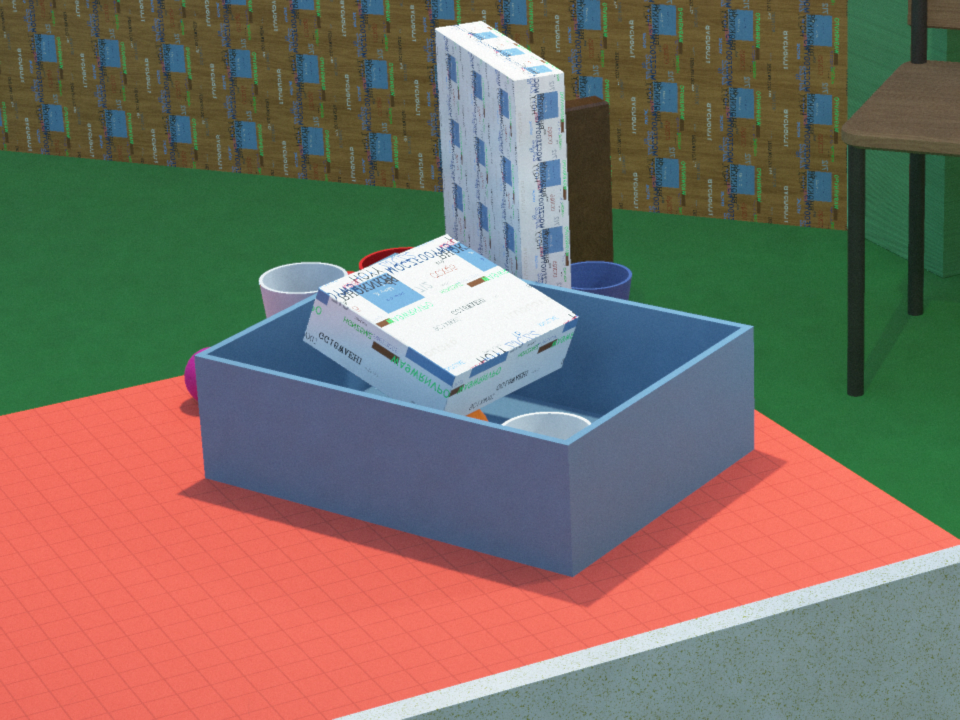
In this image, the depth of the box seen at (x=504, y=152) is roughly two hundred seventy-one centimetres.
Between the point at (x=385, y=203) and the point at (x=542, y=506), the object deeper in the scene is the point at (x=385, y=203).
When the point at (x=546, y=519) and the point at (x=912, y=362) are compared by distance to the camera, the closer is the point at (x=546, y=519).
The point at (x=458, y=530) has a depth from the camera of two hundred forty-five centimetres.
Looking through the camera, the point at (x=331, y=701) is about two hundred twenty-two centimetres away.
From where the picture was taken, the point at (x=660, y=453) is about two hundred forty-eight centimetres away.
